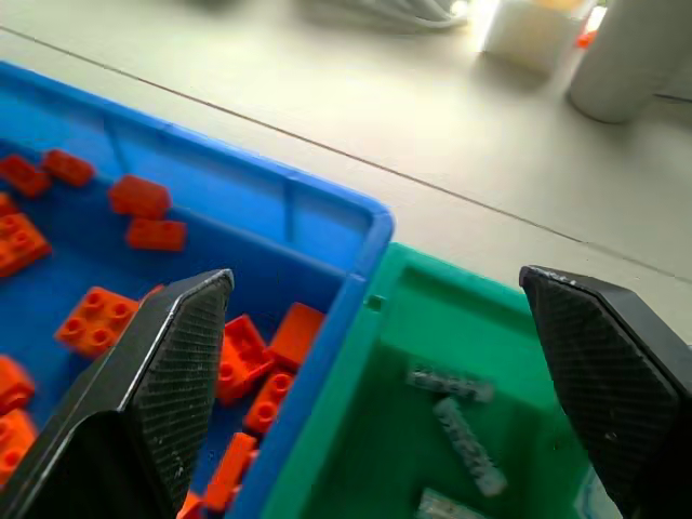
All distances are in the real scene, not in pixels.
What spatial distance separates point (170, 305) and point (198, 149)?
17.4 cm

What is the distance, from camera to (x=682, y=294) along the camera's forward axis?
279mm

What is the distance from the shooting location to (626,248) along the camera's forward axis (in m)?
0.30

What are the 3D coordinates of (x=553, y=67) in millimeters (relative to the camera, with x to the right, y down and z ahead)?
(205, -184, 406)

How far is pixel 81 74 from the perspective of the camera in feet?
1.15

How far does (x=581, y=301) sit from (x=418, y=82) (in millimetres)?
357

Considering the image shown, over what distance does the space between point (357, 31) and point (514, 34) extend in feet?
0.49

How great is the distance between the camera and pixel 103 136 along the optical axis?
0.813 ft

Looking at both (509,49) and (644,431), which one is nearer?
(644,431)

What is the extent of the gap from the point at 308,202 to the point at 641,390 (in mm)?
177

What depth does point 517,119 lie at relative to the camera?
1.225 feet

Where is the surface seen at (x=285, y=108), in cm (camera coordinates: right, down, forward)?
(-4.5, -12.4, 35.2)

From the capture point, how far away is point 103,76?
1.159 ft

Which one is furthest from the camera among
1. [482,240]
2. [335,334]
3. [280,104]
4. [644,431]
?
[280,104]

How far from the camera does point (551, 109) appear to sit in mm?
386

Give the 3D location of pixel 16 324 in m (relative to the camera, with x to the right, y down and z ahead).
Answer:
(-0.169, 0.035, 0.220)

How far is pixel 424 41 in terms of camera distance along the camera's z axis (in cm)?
42.6

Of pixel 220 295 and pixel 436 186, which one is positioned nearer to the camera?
pixel 220 295

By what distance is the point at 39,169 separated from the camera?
0.28 m

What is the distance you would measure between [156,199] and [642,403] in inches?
10.22

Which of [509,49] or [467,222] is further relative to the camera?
[509,49]

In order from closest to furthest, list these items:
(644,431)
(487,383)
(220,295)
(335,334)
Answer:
(644,431), (220,295), (335,334), (487,383)

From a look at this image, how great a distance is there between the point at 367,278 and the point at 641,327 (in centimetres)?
11.9
